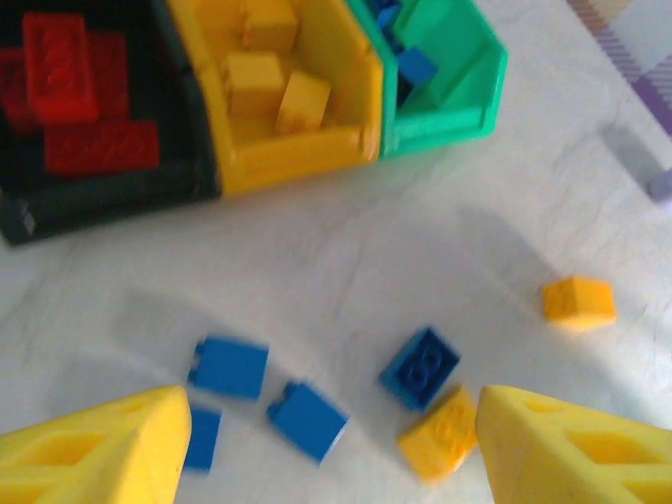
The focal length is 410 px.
<question>Tell me: left or right, which way does the yellow plastic bin at pixel 257,158 have to move in this photo to be in line with the gripper?</question>
<answer>Right</answer>
<question>Does the green plastic bin at pixel 456,109 appear to the left of the jaws?</question>
<answer>No</answer>
<question>hey, is the blue brick at pixel 416,373 to the right of the gripper right now?</question>
<answer>Yes</answer>
